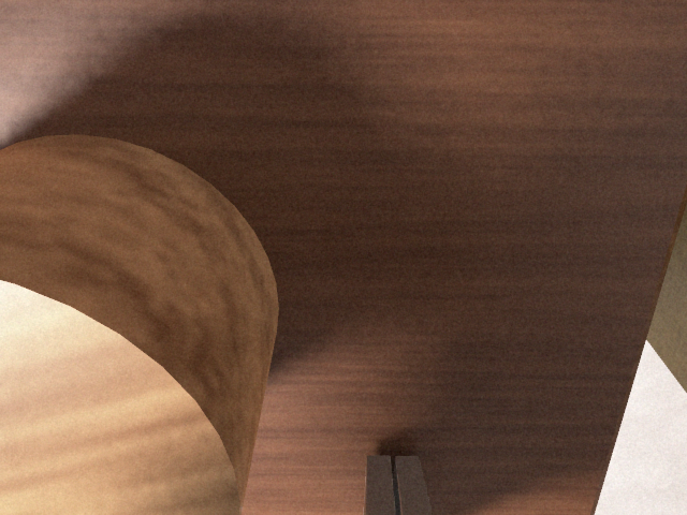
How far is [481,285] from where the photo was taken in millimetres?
86

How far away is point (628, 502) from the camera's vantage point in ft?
3.41

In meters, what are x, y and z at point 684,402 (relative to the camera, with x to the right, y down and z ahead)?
(0.542, 0.231, 0.931)

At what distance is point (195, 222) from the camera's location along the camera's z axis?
6.9cm

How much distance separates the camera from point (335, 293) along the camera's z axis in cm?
8.7

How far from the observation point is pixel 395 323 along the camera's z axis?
89 mm

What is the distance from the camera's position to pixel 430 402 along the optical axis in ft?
0.32

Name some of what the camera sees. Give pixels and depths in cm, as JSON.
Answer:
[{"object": "cylinder", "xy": [127, 334], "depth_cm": 4.9}]

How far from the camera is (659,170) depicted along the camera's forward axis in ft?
0.25

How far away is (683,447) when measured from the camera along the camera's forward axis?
976mm

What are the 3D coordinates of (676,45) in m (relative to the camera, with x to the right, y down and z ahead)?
(0.040, -0.025, 0.070)

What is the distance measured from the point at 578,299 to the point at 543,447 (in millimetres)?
30
